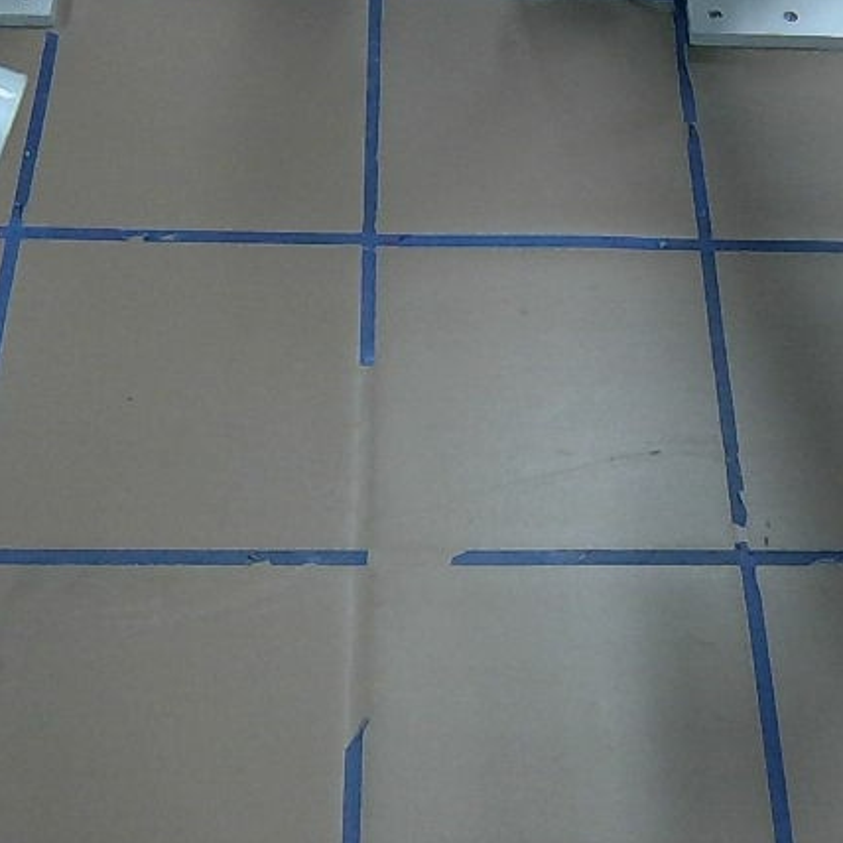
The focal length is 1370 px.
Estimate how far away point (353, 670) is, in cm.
81.8
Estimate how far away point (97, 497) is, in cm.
86.3
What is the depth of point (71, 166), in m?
0.989
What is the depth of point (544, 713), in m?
0.807
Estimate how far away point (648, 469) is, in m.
0.895
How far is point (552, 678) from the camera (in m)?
0.821
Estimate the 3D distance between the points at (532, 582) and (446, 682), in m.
0.082
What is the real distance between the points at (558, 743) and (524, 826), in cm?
5.2
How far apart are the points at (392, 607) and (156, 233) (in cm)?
32.2
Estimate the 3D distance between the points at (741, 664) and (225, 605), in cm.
31.4
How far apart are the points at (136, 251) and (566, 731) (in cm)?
43.7
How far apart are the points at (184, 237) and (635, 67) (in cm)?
37.0
